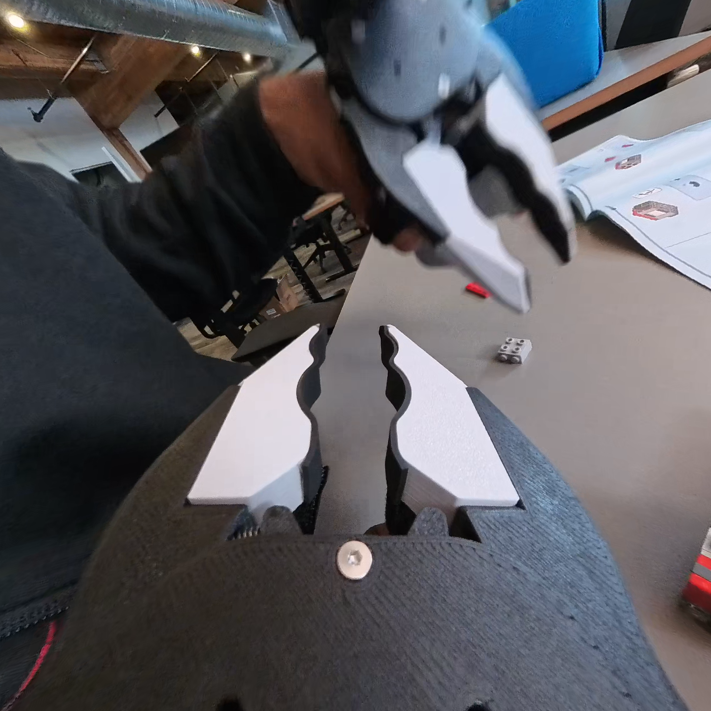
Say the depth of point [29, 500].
Maybe 0.156 metres.
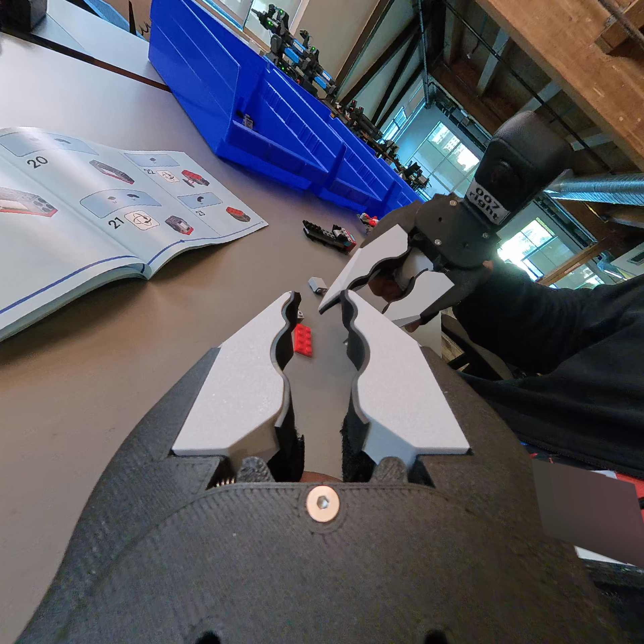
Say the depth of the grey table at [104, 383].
Maybe 0.132 metres.
